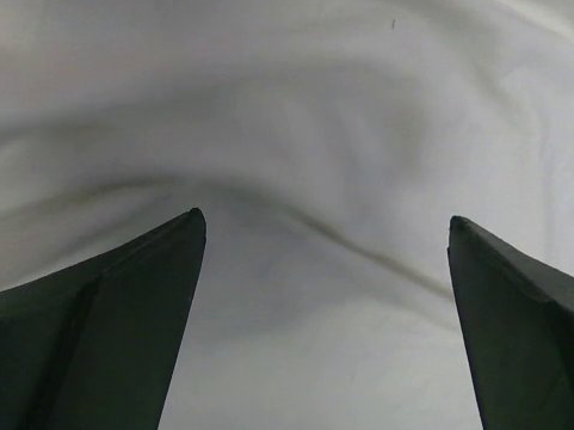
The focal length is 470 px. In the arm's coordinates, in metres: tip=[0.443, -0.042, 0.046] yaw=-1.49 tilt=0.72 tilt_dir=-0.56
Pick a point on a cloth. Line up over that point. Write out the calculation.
Cloth: at (338, 65)
Going straight down, the gripper lands at: (287, 190)
Offset right in the picture ≈ 0.020 m
Offset up in the picture ≈ 0.047 m
Picture right, in the arm's axes = (cos(yaw), sin(yaw)) = (cos(-1.49), sin(-1.49)) = (0.081, -0.997)
Picture up, in the arm's axes = (-sin(yaw), cos(yaw)) = (0.997, 0.081)
Move = offset right · picture right + offset up · picture up = 0.020 · (0.081, -0.997) + 0.047 · (0.997, 0.081) = (0.048, -0.016) m
Target = tip + move = (0.443, -0.042) + (0.048, -0.016) = (0.491, -0.058) m
Distance to move = √(0.048² + (-0.016)²) = 0.051 m
Lined up before the move (within 0.02 m)? 0.051 ≥ 0.02, so no
